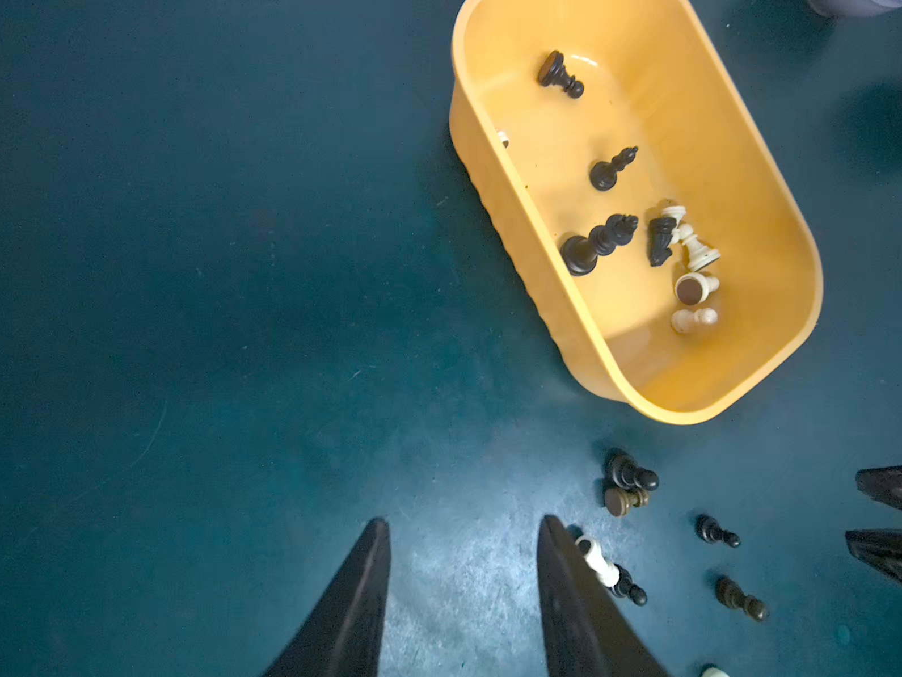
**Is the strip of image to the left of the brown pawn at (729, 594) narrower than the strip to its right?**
no

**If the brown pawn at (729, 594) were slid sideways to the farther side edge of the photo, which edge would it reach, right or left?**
left

